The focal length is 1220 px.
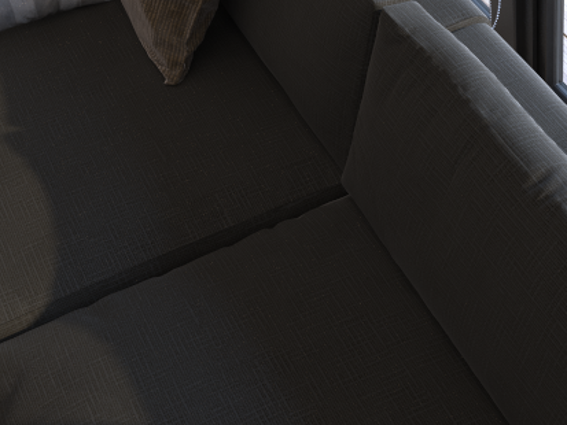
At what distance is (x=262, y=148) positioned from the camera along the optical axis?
2.16 m

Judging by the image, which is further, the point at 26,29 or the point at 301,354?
the point at 26,29

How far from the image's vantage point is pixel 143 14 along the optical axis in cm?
228

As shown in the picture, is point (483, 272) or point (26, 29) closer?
point (483, 272)

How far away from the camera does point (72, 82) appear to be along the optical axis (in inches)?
91.9

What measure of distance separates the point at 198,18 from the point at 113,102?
0.22 meters

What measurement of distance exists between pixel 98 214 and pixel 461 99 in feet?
2.32

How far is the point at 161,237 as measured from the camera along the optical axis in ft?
6.77

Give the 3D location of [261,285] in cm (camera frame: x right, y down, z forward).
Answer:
(-3, 12, 193)

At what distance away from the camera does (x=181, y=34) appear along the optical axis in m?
2.28

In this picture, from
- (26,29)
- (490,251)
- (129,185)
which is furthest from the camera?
(26,29)

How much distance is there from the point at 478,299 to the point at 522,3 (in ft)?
3.49

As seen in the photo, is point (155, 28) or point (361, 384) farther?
point (155, 28)

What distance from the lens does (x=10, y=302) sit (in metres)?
2.01

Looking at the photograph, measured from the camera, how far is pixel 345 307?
6.16ft

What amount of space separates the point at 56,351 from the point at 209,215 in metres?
0.35

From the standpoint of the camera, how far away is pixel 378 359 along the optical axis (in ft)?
5.90

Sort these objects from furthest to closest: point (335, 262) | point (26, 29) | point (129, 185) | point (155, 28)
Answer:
point (26, 29)
point (155, 28)
point (129, 185)
point (335, 262)

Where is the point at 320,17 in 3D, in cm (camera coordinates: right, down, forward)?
(6, -32, 200)

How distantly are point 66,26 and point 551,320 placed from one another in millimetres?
1320

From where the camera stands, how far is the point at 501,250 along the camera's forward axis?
1.60m

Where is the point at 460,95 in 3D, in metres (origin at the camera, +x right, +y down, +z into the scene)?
(0.25, -0.17, 1.71)

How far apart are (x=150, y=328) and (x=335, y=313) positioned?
0.29 metres
